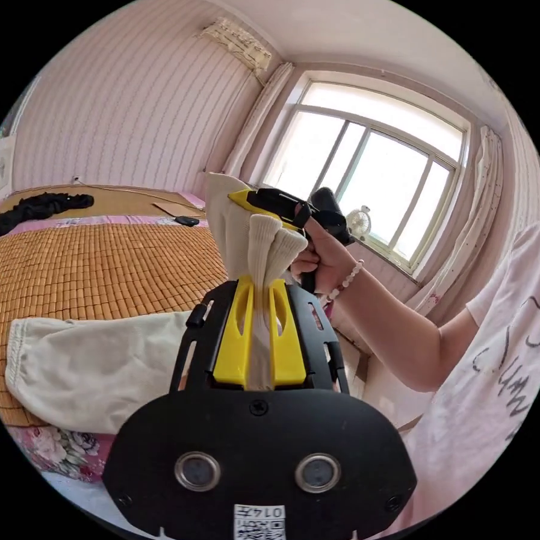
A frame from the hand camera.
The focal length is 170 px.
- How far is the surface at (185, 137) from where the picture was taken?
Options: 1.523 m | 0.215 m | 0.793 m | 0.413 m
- 1.523 m
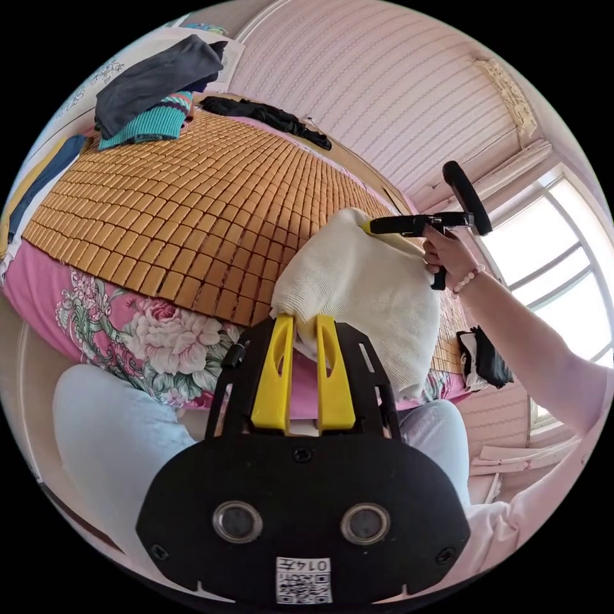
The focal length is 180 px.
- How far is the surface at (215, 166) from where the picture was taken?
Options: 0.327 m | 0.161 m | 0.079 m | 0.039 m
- 0.327 m
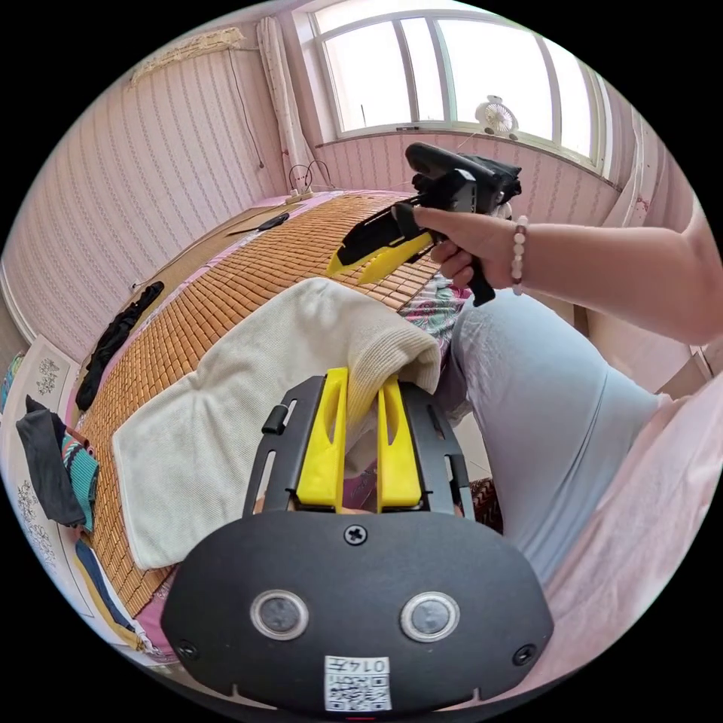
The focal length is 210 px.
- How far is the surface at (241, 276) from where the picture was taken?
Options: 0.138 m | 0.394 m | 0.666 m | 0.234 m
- 0.666 m
